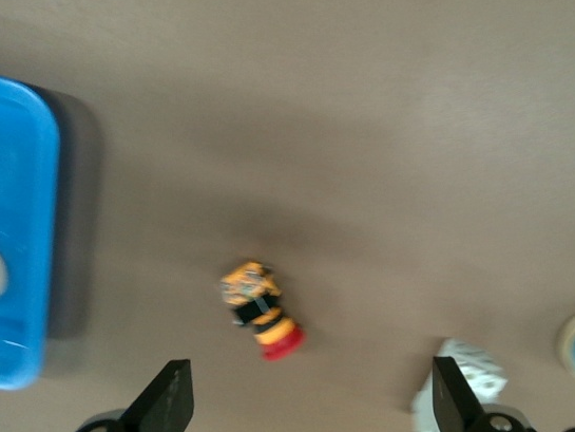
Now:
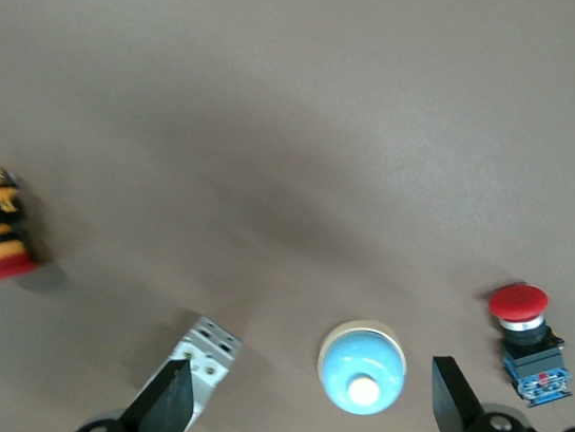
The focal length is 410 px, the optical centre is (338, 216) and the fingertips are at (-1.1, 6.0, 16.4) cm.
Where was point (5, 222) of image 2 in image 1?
[275, 305]
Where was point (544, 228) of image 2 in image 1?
out of view
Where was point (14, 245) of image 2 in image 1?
[287, 323]
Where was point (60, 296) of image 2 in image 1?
[325, 352]
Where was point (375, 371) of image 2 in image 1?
out of view
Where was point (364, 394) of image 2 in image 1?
out of view
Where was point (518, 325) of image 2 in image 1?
out of view
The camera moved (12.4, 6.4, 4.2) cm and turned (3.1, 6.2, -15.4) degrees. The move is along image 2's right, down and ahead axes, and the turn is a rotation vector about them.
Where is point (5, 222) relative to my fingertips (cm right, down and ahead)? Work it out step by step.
Same point in image 1: (275, 305)
Lens distortion: small
Corrected for the turn = (275, 305) rotated by (-3.1, -6.2, 15.4) degrees = (203, 304)
Parallax in x = 203 - 5 = 198 px
Pixels from centre = 203 - 338 = -135 px
Depth = (focal length * move right - pixels from centre * move ahead) / parallax = (410 * 12.4 - (-135) * 4.2) / 198 = (5084 - (-567)) / 198 = 5651 / 198 = 28.5 cm
Right of the camera ~ -23.5 cm
Down from the camera ~ 0.4 cm
Offset = (right, down, depth) - fingertips = (-23.5, 0.4, 28.5) - (-1.1, 6.0, 16.4) = (-22.4, -5.6, 12.1) cm
If I closed now, would that point be between the fingertips? no
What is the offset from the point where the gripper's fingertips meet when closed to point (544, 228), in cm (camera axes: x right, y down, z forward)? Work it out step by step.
Same point in image 1: out of view, so can't triangulate
Depth by eye ~ 28.9 cm
Right of the camera ~ 14.7 cm
Down from the camera ~ 0.9 cm
Offset = (right, down, depth) - fingertips = (14.7, 0.9, 28.9) - (-1.1, 6.0, 16.4) = (15.8, -5.1, 12.5) cm
If I closed now, would that point be between the fingertips? no
